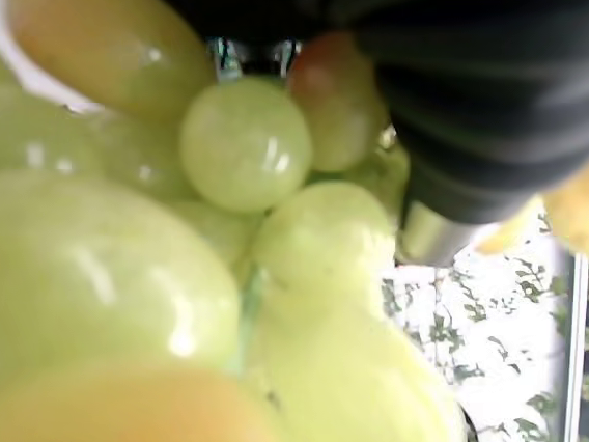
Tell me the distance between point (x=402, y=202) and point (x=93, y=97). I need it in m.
0.074 metres
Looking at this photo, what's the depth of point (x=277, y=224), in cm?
7.3 centimetres
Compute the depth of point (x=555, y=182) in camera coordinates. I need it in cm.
6.2 centimetres
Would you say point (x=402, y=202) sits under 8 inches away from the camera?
Yep
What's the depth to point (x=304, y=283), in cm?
7.3 centimetres
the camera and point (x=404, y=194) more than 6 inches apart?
Nope
